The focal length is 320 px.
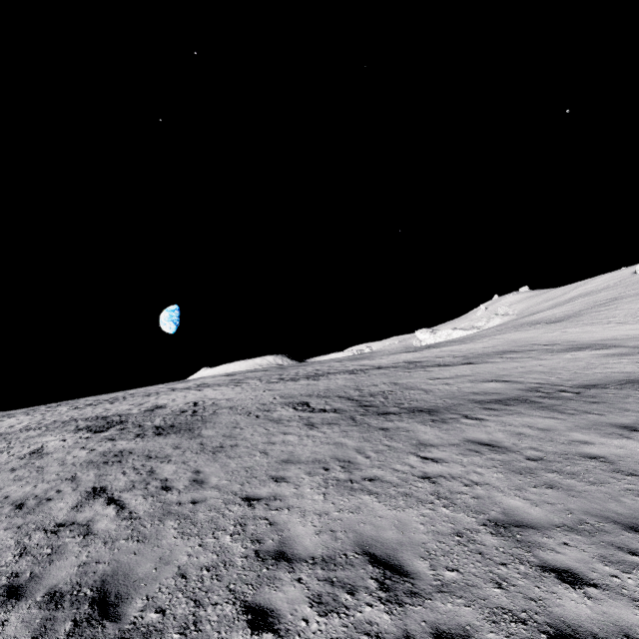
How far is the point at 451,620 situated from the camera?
3836mm

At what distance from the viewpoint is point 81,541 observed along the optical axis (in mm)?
6305

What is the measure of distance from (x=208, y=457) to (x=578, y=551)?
31.3 feet

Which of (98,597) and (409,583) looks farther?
(98,597)

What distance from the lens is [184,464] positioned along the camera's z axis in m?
10.1

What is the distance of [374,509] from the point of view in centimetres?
639

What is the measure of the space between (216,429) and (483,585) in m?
12.2

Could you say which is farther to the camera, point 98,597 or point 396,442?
point 396,442

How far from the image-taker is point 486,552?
16.1 ft

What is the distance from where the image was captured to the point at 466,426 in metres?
11.0

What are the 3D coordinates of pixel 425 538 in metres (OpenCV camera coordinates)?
(1.79, 3.68, 5.37)

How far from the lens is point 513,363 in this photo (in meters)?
22.8

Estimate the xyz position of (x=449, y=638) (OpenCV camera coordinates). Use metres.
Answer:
(1.48, 3.61, 3.62)

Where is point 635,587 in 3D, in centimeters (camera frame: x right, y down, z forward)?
(403, 342, 407)

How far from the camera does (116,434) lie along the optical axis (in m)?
16.1

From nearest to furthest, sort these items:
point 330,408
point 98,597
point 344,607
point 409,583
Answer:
point 344,607
point 409,583
point 98,597
point 330,408

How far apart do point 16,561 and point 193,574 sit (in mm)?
3710

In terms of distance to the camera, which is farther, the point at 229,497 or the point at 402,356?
the point at 402,356

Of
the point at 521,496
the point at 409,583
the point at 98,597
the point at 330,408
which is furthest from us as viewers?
the point at 330,408

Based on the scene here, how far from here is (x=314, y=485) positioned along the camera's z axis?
7688mm

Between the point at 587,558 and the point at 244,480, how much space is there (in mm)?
7009

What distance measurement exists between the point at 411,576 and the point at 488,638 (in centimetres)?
115

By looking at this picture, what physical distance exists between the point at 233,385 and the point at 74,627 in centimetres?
3055
